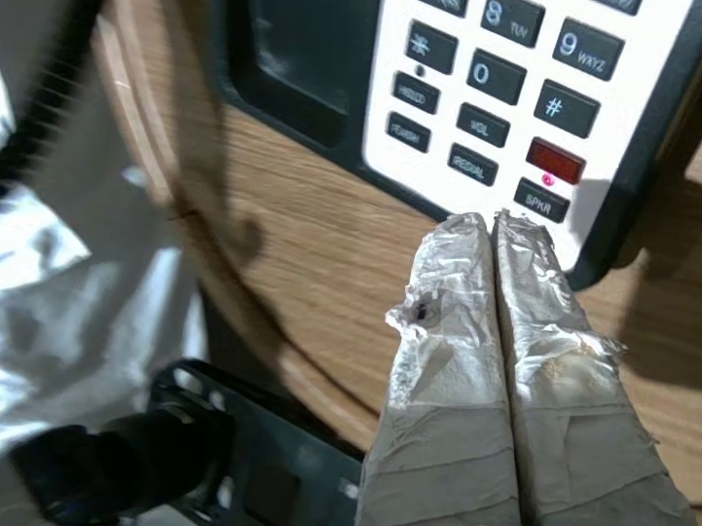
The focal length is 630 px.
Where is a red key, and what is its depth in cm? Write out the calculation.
Location: (555, 160)
Edges: (529, 148), (582, 174)
Apparent size = √((582 - 529)² + (174 - 148)²) = 59 px
Physical size ≈ 1.5 cm
Depth = focal length · physical size / apparent size = 630 · 1.5 / 59 = 16.0 cm
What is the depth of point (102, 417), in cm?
67.7
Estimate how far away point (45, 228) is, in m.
0.523
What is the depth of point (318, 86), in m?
0.203
